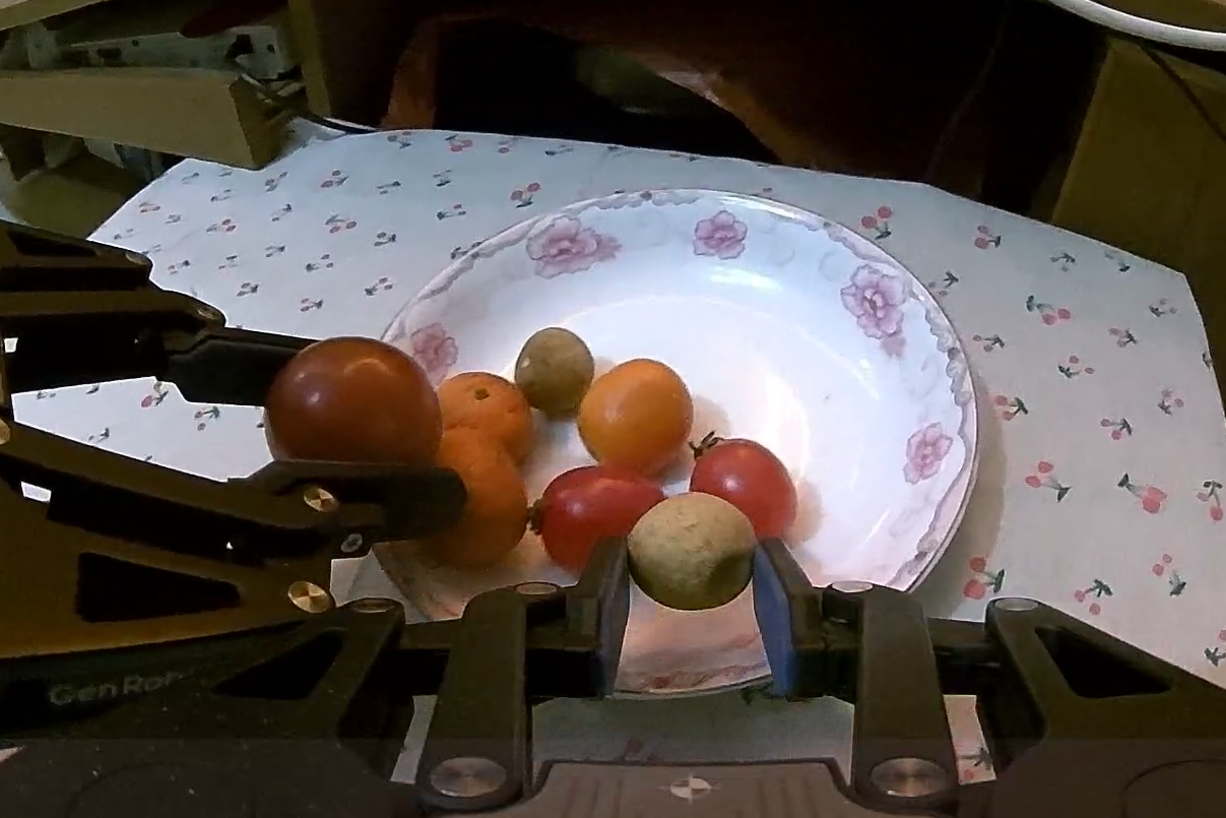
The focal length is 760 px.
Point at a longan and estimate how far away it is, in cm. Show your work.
Location: (690, 553)
Endpoints: (692, 493), (692, 611)
Size in pixels = 611 - 493 = 118 px
True size ~ 2.3 cm
Distance = focal length * true size / size in pixels = 760 * 2.3 / 118 = 14.8 cm
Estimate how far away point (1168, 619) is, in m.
0.184
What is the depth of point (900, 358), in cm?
22.9
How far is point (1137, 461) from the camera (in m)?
0.223
